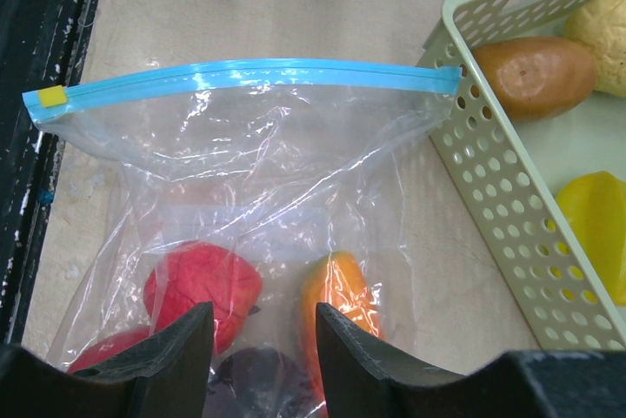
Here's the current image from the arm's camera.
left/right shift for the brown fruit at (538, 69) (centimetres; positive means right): 18.2
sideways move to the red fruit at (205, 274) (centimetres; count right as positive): -3.3
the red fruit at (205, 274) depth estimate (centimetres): 20.8
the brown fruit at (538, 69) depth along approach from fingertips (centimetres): 16.1
